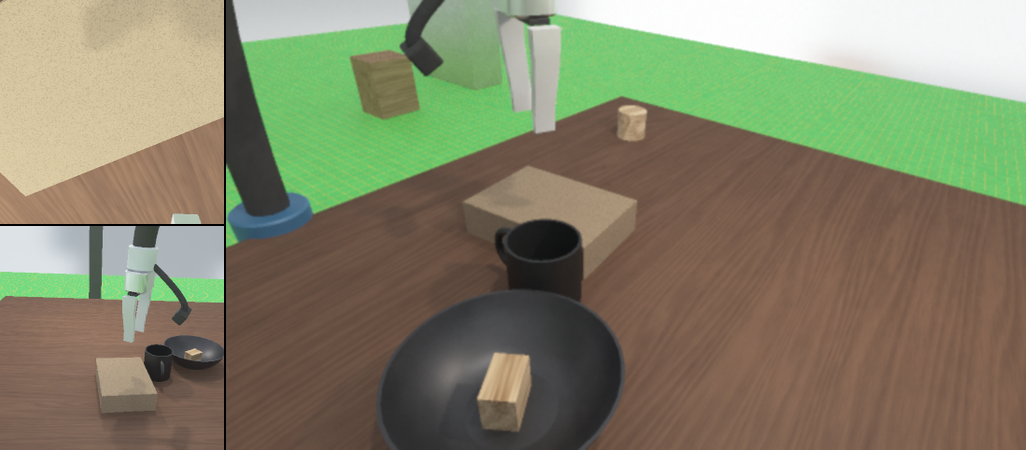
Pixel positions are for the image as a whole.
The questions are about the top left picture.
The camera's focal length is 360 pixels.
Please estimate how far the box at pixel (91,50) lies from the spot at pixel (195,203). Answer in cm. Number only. 22.4
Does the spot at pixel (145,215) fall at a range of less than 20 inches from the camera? Yes
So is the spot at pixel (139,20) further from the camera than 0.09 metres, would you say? Yes
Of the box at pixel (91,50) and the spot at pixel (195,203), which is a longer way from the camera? spot at pixel (195,203)
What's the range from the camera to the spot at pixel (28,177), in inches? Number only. 10.5
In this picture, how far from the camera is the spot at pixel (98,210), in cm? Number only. 36.9
